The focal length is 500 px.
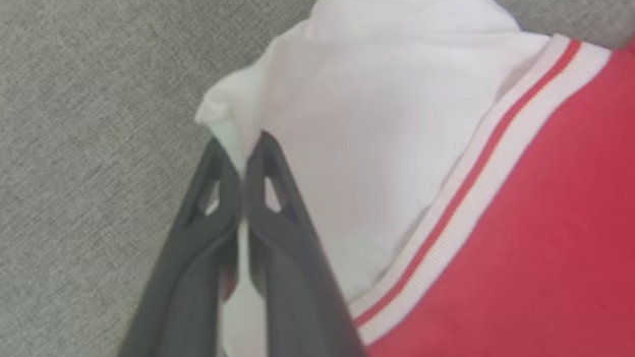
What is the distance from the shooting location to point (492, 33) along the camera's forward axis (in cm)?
16.9

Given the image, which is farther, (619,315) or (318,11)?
(619,315)

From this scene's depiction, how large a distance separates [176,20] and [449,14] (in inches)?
3.67

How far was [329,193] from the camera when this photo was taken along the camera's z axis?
174 millimetres

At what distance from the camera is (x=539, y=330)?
0.188 m

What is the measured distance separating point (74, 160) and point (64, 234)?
0.027m

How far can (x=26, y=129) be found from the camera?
0.546ft

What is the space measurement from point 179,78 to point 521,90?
0.116 metres

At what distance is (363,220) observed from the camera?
17.8cm

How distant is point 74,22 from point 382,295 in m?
0.144

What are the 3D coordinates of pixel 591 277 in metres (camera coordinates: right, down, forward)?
(0.095, 0.034, 0.186)

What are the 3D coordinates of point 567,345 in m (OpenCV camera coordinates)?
(0.087, 0.058, 0.190)

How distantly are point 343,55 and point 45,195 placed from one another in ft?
0.382

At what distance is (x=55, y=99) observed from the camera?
165 mm

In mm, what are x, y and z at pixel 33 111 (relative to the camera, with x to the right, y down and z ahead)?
(-101, -23, 166)

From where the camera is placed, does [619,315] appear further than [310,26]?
Yes

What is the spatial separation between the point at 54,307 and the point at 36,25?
0.102 metres

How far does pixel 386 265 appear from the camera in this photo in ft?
0.593

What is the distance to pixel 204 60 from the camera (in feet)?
0.542

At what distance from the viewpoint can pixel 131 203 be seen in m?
0.172
